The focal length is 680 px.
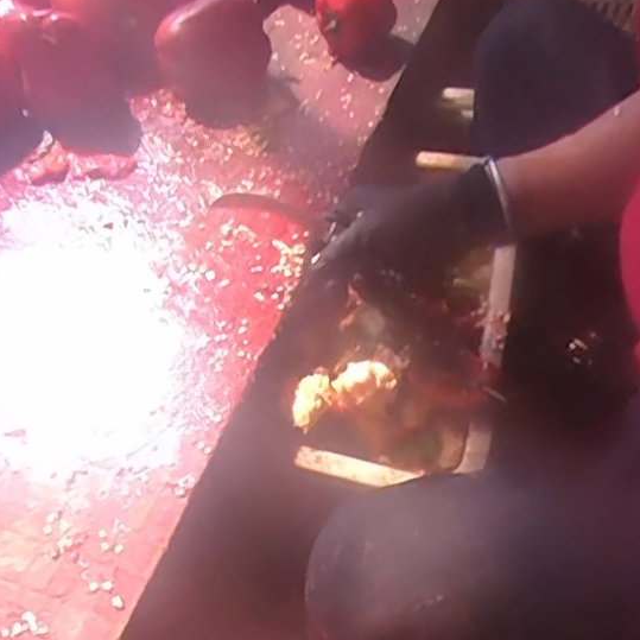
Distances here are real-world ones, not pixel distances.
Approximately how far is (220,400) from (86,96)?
0.430 metres

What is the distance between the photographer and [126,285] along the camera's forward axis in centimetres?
51.9

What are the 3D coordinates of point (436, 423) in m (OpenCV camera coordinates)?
(0.086, 0.076, 0.511)

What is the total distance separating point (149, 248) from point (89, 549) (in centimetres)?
24.3

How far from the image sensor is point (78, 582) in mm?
381

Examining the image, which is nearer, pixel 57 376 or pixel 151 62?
pixel 57 376

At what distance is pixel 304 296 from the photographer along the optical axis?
0.485 m

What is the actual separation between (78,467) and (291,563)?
336mm

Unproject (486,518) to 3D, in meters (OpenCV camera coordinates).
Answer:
(0.074, 0.088, 0.309)

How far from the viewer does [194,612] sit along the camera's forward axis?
64.4cm

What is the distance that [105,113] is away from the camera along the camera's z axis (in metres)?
0.761

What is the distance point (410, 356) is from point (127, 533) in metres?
0.217

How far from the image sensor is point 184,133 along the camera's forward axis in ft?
2.076

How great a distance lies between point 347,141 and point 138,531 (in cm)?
37.8

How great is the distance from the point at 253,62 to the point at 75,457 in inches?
16.74

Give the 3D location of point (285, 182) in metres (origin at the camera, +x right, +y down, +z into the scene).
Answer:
(-0.030, -0.119, 0.585)

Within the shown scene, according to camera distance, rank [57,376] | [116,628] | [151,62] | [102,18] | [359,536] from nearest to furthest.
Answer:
[359,536]
[116,628]
[57,376]
[102,18]
[151,62]

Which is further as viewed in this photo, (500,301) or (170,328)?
(500,301)

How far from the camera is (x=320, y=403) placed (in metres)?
0.481

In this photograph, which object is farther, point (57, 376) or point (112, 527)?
point (57, 376)

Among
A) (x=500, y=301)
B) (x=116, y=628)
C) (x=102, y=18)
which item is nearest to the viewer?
(x=116, y=628)

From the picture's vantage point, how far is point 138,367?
46.8cm

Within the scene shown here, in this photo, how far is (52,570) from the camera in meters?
0.384
